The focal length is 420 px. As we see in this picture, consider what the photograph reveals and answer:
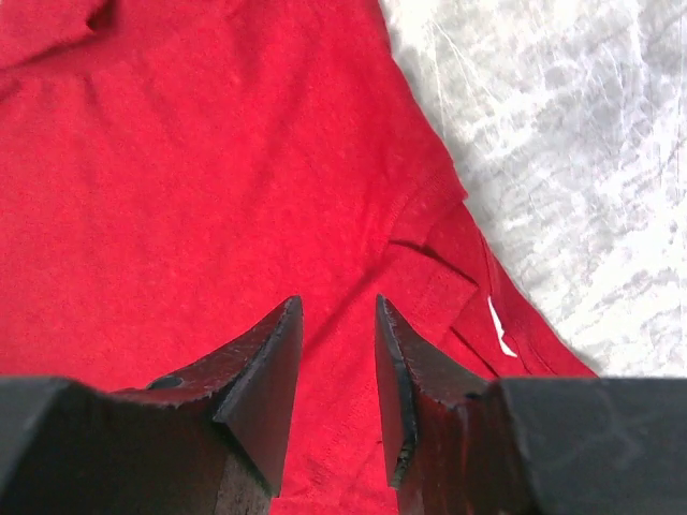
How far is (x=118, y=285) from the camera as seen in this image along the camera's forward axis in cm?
27.9

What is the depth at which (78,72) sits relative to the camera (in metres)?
0.25

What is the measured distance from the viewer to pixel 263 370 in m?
0.09

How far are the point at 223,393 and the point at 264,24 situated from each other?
0.718 feet

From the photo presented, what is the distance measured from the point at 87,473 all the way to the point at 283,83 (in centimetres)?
22.9

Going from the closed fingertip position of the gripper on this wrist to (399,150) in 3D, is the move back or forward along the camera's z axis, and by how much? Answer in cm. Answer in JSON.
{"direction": "forward", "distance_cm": 8.4}

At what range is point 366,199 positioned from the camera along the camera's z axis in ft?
0.80

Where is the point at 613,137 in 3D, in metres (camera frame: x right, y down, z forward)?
(0.140, -0.063, 0.224)

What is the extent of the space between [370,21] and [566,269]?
17.5 centimetres

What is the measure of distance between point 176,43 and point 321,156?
103 millimetres

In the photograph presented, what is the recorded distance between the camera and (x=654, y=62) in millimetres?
214

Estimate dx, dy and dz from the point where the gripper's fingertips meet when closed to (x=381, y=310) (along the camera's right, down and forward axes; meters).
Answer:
(0.014, -0.001, -0.018)

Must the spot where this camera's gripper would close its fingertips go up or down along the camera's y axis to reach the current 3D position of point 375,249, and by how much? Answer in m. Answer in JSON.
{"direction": "up", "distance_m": 0.022}

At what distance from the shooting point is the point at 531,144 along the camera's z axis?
0.23m

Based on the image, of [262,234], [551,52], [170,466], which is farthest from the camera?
[262,234]

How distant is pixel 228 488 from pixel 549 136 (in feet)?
0.75

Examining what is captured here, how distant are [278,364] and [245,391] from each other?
3.3 centimetres

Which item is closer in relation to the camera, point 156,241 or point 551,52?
point 551,52

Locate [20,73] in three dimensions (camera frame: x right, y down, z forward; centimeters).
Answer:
(-19.9, -10.9, 25.0)

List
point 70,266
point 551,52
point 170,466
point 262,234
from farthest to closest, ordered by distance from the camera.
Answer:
point 70,266, point 262,234, point 551,52, point 170,466

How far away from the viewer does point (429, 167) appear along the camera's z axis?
9.14 inches

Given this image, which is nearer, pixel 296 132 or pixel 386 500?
pixel 296 132

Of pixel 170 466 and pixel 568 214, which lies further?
pixel 568 214

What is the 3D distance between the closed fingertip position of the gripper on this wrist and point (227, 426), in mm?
84

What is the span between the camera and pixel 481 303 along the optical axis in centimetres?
24.9

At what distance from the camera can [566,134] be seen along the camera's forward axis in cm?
22.7

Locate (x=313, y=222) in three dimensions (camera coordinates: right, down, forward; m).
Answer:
(-0.023, -0.020, 0.253)
